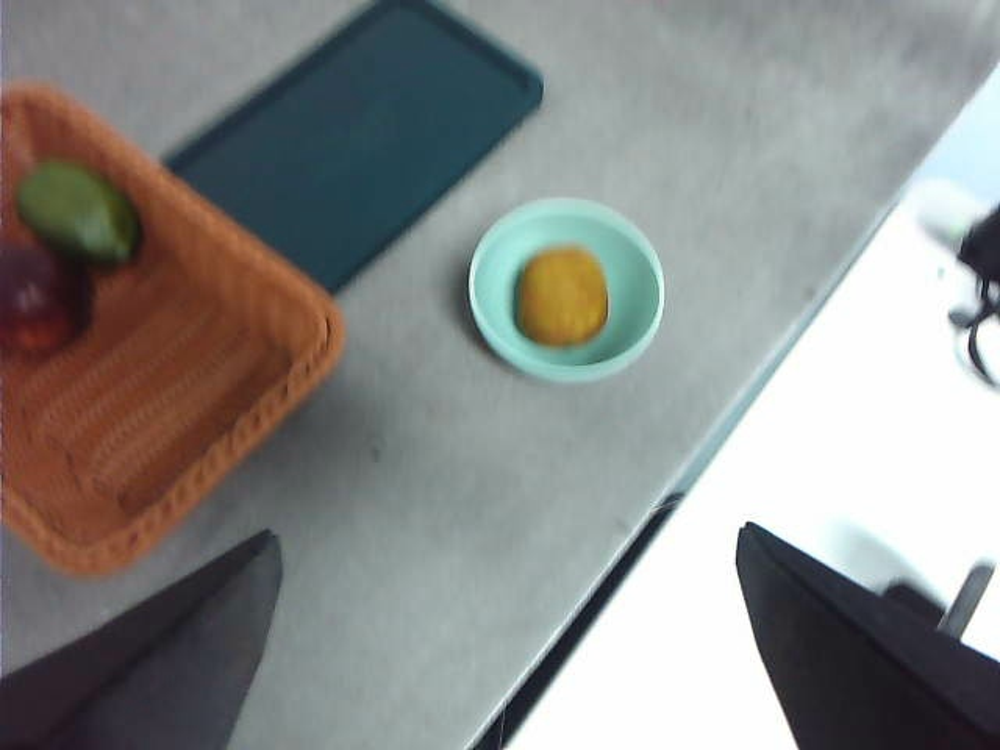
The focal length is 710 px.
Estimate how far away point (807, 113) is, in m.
0.564
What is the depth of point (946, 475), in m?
0.458
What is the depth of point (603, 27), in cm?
58.6
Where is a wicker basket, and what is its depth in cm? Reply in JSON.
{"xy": [210, 336], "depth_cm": 45.5}
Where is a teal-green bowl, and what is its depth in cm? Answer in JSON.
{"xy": [539, 225], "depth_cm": 46.5}
